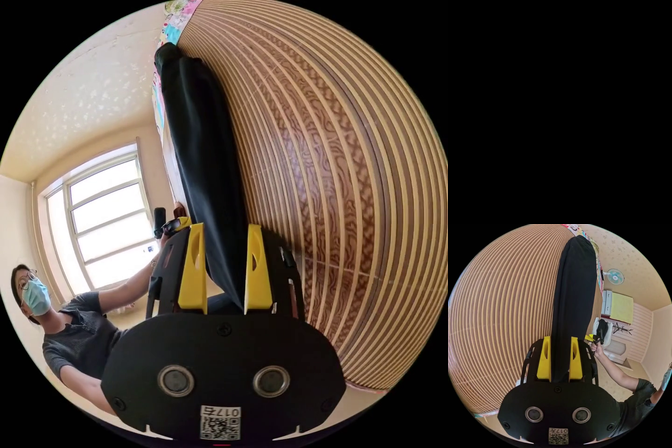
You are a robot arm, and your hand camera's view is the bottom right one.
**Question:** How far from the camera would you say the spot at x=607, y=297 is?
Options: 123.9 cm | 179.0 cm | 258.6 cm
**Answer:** 179.0 cm

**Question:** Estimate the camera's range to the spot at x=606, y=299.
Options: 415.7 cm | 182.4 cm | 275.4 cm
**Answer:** 182.4 cm

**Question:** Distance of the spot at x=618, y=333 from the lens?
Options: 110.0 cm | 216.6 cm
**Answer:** 216.6 cm

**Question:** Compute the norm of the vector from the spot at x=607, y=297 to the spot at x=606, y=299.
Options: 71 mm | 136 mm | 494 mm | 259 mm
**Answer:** 71 mm

